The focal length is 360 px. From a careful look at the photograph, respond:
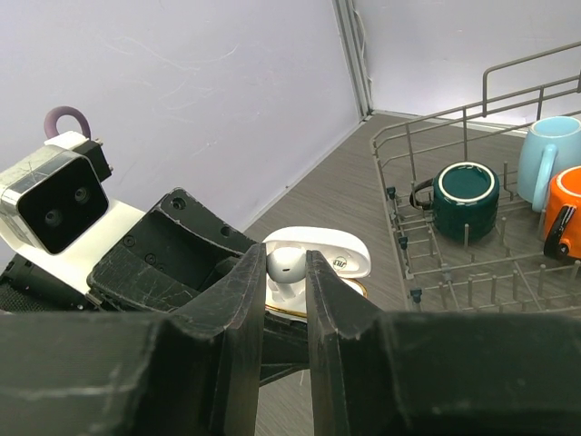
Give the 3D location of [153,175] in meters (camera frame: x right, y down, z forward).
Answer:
(-0.256, -0.078, 0.657)

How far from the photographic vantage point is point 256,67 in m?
0.719

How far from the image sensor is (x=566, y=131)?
45.3cm

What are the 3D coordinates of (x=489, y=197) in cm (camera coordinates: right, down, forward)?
(25.5, -2.6, 45.4)

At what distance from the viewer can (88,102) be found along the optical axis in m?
0.548

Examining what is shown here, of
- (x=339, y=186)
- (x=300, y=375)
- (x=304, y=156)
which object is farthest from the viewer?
(x=304, y=156)

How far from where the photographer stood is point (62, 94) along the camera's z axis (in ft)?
1.714

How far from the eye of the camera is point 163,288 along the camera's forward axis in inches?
6.74

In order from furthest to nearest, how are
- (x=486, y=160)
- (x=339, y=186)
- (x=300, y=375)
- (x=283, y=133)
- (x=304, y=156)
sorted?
(x=304, y=156)
(x=283, y=133)
(x=339, y=186)
(x=486, y=160)
(x=300, y=375)

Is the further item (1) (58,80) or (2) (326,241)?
(1) (58,80)

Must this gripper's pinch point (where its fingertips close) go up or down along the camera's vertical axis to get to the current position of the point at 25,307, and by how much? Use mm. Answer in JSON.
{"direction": "down", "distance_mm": 38}

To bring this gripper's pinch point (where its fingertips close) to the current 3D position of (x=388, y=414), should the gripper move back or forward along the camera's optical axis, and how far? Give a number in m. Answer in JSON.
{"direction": "back", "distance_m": 0.110}

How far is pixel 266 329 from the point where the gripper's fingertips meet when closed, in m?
0.036

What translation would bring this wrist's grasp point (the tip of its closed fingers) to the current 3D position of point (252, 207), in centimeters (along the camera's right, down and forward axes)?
(-8.9, -4.2, 69.0)

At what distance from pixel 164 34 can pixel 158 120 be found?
0.140 metres

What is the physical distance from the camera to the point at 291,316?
171mm

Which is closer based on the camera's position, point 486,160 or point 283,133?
point 486,160

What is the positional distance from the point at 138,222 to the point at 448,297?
1.387ft

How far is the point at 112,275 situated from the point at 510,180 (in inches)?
24.65

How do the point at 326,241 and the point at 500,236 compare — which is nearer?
the point at 326,241

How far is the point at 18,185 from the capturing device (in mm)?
156

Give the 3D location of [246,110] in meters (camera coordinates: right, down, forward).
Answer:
(-0.094, -0.222, 0.737)

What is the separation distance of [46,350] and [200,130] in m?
0.696

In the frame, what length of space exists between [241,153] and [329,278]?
0.686 meters

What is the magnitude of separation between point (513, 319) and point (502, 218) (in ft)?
1.897

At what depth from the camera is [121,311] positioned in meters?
0.170

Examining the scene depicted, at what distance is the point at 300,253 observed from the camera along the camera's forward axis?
15.2 centimetres
